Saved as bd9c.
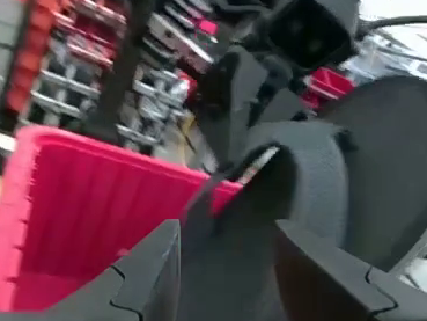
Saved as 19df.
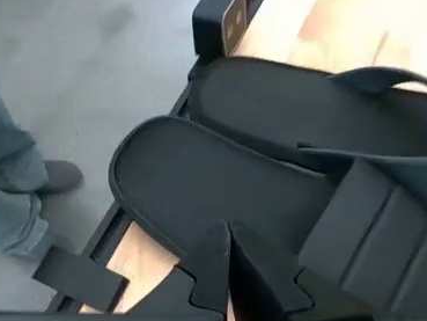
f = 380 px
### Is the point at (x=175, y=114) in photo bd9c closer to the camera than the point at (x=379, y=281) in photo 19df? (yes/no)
no

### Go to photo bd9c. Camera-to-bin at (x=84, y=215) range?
472 millimetres

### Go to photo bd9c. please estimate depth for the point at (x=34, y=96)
2144 millimetres

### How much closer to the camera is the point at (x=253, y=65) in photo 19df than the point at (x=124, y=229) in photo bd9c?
198 millimetres

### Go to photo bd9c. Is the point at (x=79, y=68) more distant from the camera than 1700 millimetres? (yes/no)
yes

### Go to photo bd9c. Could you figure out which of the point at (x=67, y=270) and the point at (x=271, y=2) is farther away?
the point at (x=67, y=270)

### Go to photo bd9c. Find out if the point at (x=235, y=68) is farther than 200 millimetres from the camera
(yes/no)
yes

